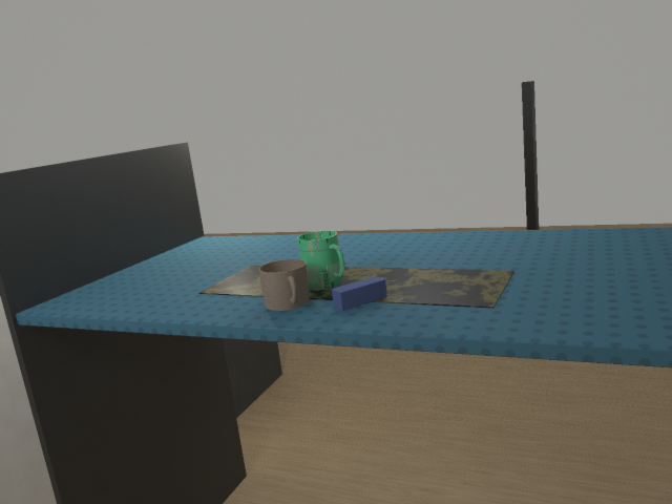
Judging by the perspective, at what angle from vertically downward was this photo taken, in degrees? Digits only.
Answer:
76
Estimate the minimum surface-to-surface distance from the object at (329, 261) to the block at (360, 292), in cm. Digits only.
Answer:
7
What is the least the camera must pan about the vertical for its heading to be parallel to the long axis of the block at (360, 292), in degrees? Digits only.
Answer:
62
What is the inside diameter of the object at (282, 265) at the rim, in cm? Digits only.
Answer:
9
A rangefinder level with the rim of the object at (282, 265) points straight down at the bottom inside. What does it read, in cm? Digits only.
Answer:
8
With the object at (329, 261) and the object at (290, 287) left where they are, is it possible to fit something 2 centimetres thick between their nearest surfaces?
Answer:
Yep
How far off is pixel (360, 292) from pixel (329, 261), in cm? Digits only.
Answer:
14
